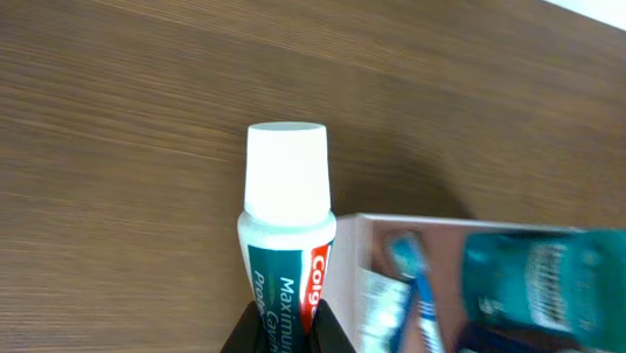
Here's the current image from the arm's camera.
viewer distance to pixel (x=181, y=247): 27 cm
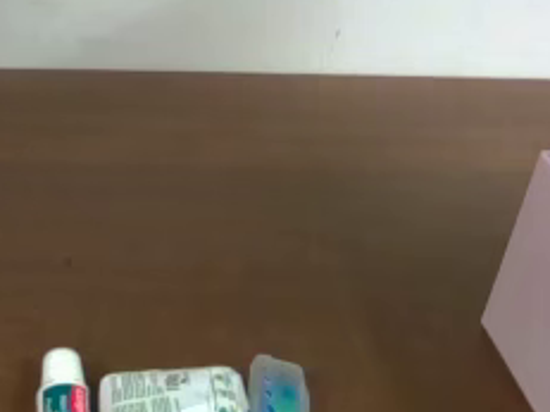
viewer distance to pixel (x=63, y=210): 44 cm
